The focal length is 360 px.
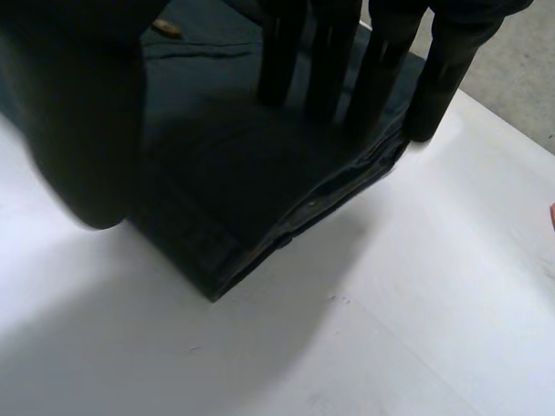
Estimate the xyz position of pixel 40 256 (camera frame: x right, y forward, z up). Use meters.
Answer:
(-0.077, 0.115, -0.016)

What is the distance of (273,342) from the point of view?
0.423 ft

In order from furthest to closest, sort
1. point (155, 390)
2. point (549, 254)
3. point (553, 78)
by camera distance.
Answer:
point (553, 78), point (549, 254), point (155, 390)

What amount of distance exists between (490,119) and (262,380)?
547 millimetres

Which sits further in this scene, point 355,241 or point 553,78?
point 553,78

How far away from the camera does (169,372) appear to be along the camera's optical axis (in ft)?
0.355

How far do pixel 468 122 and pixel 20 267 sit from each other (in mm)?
482

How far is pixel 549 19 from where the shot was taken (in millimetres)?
492

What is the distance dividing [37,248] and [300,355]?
0.317ft

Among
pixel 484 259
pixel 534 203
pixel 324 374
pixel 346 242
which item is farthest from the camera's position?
pixel 534 203

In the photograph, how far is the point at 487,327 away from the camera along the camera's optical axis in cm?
18.6

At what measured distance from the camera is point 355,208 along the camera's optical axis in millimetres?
207

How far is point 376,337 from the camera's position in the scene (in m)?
0.151

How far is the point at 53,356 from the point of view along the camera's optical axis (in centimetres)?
9.9

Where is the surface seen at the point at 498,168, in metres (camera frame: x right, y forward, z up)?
(0.228, 0.369, 0.041)

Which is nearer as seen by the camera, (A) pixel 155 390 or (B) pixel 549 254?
(A) pixel 155 390

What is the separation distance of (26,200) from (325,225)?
12.9cm

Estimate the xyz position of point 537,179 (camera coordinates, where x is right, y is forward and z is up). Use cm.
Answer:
(29.5, 40.6, 3.3)

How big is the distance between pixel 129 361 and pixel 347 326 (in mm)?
84

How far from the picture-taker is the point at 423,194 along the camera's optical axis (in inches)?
9.99

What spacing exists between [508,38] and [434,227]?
459 millimetres

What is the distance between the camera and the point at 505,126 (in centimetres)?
53.3

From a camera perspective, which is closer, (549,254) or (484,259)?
(484,259)
